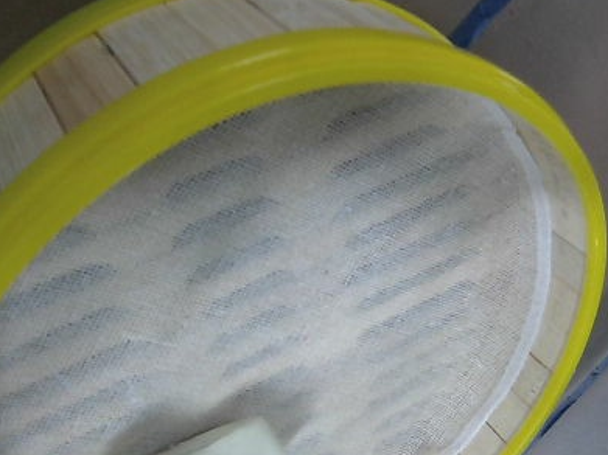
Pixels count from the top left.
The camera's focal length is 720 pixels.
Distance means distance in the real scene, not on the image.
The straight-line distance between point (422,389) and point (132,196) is 6 inches.
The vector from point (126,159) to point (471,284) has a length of 6 inches.
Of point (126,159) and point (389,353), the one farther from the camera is point (389,353).
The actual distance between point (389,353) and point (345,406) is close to 1 inch.
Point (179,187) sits 7 inches from the camera.
